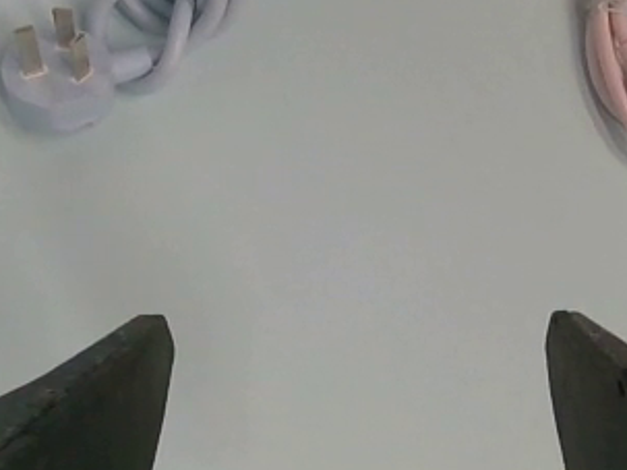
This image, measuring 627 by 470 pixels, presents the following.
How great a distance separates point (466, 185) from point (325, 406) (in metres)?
0.117

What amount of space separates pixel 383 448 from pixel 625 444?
0.790 ft

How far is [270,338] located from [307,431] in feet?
0.133

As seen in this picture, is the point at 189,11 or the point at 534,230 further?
the point at 534,230

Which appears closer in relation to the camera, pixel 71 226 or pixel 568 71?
pixel 71 226

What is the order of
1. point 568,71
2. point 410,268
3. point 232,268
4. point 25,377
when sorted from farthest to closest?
point 568,71, point 410,268, point 232,268, point 25,377

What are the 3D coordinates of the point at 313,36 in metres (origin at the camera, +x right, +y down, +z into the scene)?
(0.000, -0.084, 0.341)

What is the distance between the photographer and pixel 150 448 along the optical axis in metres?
0.140

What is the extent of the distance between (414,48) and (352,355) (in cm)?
13.8

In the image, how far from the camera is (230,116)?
32.5cm

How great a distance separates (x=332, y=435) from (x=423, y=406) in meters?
0.043

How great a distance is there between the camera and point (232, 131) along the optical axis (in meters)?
0.324

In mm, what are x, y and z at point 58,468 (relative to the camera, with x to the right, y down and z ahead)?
(-31, 28, 100)

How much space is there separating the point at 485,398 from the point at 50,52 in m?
0.227

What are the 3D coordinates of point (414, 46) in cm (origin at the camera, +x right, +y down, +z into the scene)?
(4.5, -8.4, 35.8)

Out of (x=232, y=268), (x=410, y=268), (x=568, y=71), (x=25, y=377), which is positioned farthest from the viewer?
(x=568, y=71)

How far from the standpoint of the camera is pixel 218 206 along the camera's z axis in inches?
12.58

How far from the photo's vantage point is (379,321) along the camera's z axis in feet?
1.116

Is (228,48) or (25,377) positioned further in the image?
(228,48)

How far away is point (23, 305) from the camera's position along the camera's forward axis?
0.291 metres

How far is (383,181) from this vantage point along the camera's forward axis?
34.7cm

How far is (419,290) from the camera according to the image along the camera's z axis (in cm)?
34.8

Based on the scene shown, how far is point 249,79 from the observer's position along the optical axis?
0.329m
